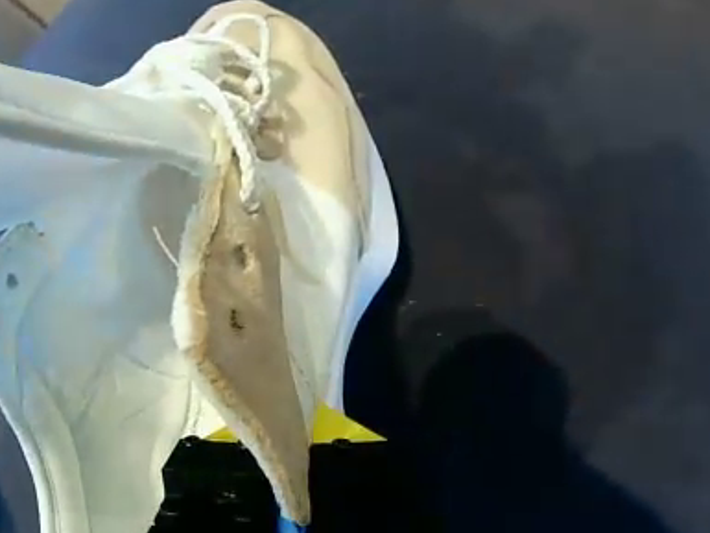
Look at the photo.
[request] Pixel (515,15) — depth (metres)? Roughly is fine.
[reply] 0.22 metres
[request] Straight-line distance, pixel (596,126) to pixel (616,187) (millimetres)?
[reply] 39 millimetres
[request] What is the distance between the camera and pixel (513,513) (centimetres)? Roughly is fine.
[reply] 15 centimetres
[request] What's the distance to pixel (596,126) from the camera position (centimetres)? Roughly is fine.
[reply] 19 centimetres
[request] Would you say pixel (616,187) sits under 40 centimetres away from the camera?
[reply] yes
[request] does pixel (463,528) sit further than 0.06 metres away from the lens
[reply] yes
